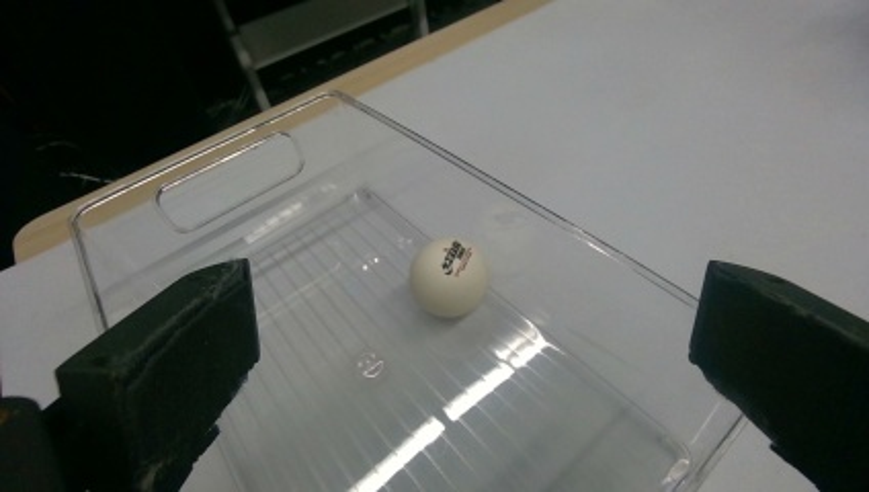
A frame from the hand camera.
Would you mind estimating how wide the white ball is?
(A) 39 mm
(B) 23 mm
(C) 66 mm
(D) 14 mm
A

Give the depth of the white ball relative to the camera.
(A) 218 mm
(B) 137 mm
A

